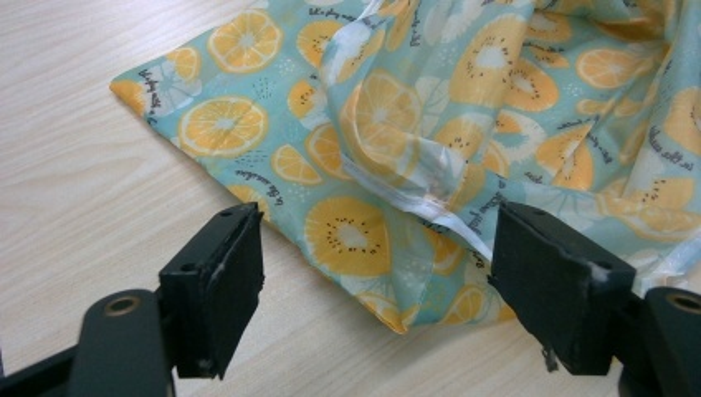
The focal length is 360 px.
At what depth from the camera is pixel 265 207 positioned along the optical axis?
0.188m

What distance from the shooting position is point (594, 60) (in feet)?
0.822

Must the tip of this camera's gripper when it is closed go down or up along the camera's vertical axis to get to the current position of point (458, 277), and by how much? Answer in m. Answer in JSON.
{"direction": "down", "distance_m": 0.024}

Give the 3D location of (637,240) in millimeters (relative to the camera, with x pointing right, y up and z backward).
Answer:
(119, -17, -148)

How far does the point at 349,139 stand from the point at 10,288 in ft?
0.595

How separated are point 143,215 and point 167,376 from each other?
0.554 ft

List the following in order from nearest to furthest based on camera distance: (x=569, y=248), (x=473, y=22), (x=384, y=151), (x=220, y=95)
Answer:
1. (x=569, y=248)
2. (x=384, y=151)
3. (x=473, y=22)
4. (x=220, y=95)

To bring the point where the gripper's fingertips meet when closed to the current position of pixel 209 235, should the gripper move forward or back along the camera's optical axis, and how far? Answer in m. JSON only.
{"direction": "back", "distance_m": 0.035}

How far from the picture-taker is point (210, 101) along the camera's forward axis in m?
0.222

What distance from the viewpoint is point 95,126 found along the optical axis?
0.720 feet

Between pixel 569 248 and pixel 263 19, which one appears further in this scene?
pixel 263 19

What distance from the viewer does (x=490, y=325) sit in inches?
6.78

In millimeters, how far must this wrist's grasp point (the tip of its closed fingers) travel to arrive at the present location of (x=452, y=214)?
36

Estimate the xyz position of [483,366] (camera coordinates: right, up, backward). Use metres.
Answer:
(0.061, -0.077, -0.164)

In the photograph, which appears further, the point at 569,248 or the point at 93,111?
the point at 93,111

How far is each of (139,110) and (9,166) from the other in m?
0.077

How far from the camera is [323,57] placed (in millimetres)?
179

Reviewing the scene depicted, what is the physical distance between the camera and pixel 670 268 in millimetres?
148

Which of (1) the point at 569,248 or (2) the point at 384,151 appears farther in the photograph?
(2) the point at 384,151

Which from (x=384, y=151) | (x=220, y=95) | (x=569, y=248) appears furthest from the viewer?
(x=220, y=95)

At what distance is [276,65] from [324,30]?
0.045 meters

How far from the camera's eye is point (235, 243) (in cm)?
7.9

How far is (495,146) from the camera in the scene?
21.4 cm

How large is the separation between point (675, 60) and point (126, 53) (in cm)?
35.6

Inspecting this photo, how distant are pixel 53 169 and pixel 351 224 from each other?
0.175 m

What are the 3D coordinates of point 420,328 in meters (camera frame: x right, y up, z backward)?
(0.033, -0.062, -0.171)

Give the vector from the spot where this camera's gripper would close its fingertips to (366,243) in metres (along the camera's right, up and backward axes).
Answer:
(-0.002, -0.015, -0.064)
